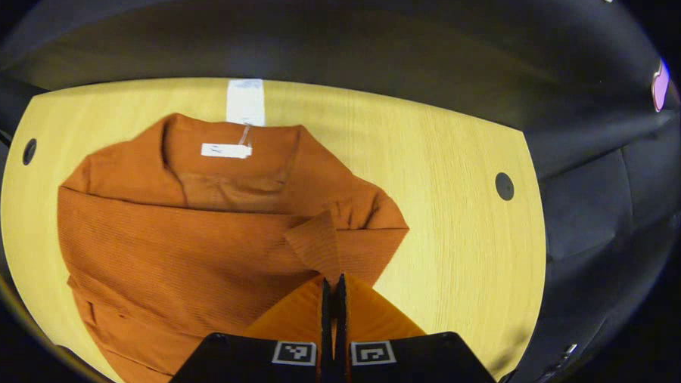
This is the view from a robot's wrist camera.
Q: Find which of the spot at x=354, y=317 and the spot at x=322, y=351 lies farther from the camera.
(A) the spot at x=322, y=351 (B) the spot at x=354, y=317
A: (B)
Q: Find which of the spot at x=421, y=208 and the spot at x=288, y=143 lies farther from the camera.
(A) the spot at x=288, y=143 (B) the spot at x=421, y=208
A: (B)
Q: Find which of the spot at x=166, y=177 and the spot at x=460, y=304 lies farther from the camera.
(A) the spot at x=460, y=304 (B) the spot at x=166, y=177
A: (A)
